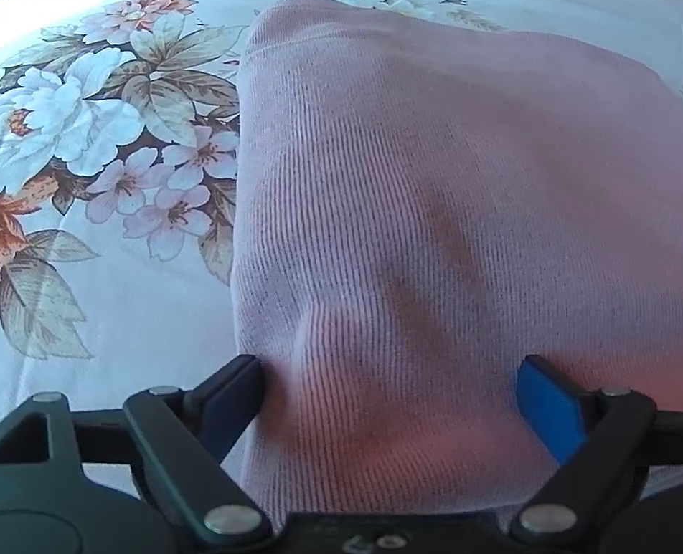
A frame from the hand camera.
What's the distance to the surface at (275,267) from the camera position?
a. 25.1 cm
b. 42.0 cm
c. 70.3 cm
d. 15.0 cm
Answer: d
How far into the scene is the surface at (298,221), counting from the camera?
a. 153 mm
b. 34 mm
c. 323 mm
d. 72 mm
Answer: a
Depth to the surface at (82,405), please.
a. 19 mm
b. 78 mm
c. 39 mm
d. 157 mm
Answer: d
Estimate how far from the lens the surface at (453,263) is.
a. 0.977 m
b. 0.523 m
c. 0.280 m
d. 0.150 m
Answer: d
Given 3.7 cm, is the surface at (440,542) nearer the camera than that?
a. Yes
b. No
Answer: b
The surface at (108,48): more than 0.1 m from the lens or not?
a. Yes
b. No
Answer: a
